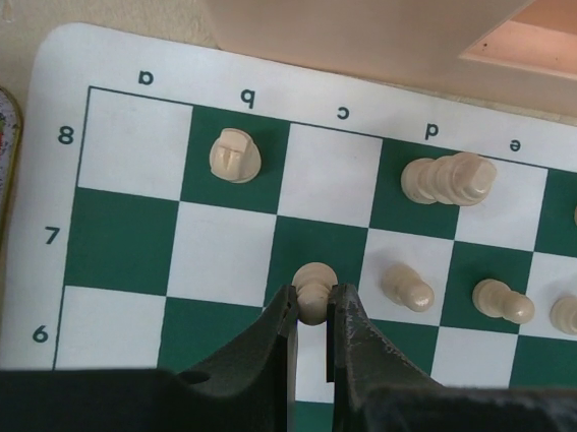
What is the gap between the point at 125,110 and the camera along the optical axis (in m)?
0.170

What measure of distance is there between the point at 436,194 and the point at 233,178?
0.067 metres

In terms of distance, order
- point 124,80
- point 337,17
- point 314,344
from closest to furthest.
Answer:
point 314,344
point 337,17
point 124,80

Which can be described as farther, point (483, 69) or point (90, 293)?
point (90, 293)

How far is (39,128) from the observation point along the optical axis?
16.9cm

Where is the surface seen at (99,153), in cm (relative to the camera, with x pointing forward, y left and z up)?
(17.0, 6.9, 2.3)

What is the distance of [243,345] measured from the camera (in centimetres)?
9.4

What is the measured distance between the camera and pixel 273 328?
103mm

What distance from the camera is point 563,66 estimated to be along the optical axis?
16.2 centimetres

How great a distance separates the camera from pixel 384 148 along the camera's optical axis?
0.172m

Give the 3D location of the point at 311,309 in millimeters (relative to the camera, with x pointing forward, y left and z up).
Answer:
(122, -7, -26)

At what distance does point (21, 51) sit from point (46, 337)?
10.4 cm

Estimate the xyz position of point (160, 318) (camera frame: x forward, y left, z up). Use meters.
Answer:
(0.174, 0.048, -0.039)

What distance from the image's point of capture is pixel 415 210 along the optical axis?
0.571 ft

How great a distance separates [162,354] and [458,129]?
0.148 m

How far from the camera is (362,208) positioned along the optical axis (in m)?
0.173

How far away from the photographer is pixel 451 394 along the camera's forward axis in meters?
0.031

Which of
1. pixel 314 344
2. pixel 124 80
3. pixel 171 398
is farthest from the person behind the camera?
pixel 124 80

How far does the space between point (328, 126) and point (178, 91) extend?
0.057 meters

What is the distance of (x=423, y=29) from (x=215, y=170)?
0.239 feet

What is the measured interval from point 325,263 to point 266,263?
2.3 cm

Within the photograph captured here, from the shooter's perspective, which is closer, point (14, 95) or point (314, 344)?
point (314, 344)

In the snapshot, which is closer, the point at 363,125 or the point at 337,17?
the point at 337,17
